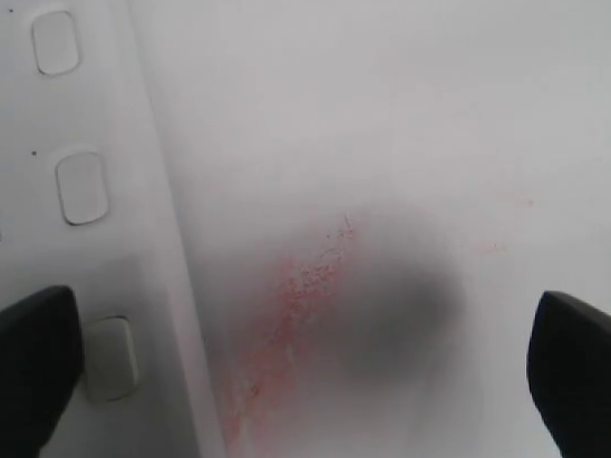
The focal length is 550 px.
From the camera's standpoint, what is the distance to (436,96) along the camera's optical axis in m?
0.165

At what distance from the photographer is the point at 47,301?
0.354 feet

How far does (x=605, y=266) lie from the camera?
15.5 centimetres

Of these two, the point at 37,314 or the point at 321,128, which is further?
the point at 321,128

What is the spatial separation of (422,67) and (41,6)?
109mm

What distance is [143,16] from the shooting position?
0.172 metres

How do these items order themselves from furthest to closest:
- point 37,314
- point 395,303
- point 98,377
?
point 395,303 → point 98,377 → point 37,314

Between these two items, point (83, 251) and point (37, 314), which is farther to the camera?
point (83, 251)

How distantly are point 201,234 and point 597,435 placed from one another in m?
0.108

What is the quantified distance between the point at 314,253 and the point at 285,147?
0.033 m

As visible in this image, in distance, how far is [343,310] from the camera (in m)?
0.157

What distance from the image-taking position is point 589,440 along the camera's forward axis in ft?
0.338

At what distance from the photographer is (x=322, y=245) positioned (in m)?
0.160

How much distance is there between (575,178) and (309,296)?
0.084m

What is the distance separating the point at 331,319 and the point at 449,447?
0.147 ft

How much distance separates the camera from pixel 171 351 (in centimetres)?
12.9

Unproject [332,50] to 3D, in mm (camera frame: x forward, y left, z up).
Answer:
(169, -9, 56)

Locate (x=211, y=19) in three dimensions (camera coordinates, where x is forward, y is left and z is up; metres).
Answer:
(0.173, 0.030, 0.067)

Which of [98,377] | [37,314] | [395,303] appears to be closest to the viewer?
[37,314]

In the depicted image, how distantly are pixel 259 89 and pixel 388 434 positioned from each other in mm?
106

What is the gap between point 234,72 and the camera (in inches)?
6.67

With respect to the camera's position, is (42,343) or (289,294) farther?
(289,294)

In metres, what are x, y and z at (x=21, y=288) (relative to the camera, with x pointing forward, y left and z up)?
(0.131, 0.067, -0.014)
